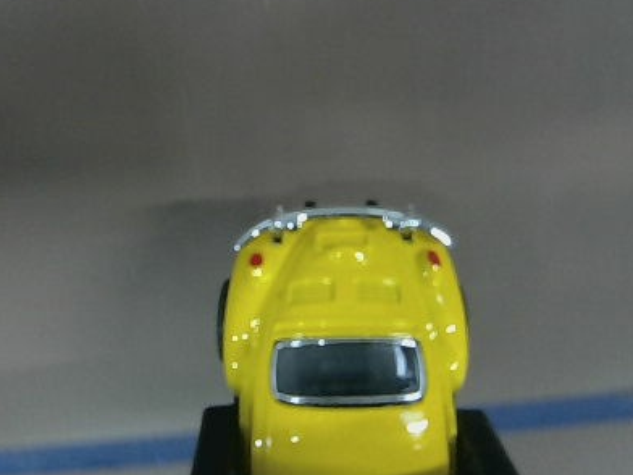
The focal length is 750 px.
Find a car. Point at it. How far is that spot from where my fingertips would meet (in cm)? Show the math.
Where the fingertips would meet: at (341, 454), depth ≈ 16.0 cm
Car: at (346, 336), depth ≈ 12.2 cm
Ahead = object depth - fingertip depth = 12.2 - 16.0 = -3.8 cm
Right of the fingertips ≈ -0.2 cm
Down from the fingertips ≈ -3.3 cm
Straight-line distance = √(ahead² + right² + down²) = √((-3.8)² + (-0.2)² + (-3.3)²) = 5.0 cm
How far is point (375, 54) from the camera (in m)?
0.164
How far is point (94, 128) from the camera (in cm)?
16.9
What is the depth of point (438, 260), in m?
0.135
